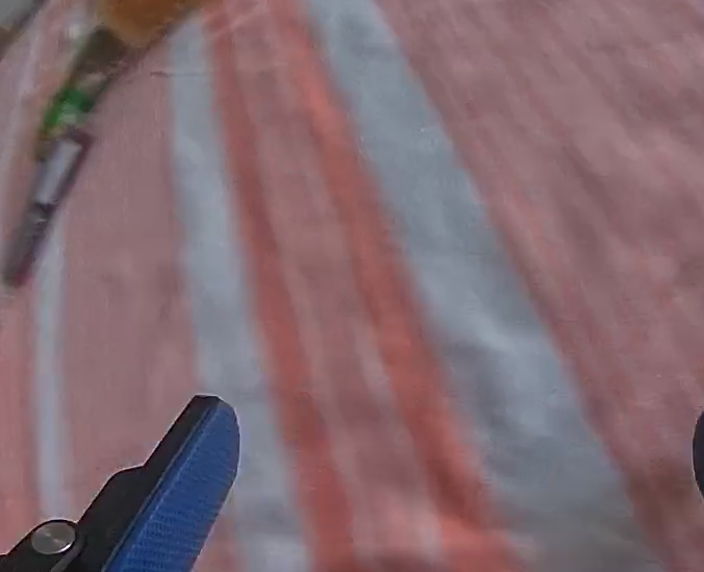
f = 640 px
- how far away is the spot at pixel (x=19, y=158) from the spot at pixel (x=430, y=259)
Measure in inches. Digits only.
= 13.9
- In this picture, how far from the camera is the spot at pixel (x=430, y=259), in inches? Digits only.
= 6.6
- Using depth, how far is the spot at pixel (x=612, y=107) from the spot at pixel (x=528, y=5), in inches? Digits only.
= 2.1
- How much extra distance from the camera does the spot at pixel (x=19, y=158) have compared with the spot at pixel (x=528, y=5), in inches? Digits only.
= 8.6
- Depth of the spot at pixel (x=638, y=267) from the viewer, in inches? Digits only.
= 5.2
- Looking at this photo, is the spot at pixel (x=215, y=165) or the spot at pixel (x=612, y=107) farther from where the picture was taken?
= spot at pixel (x=215, y=165)
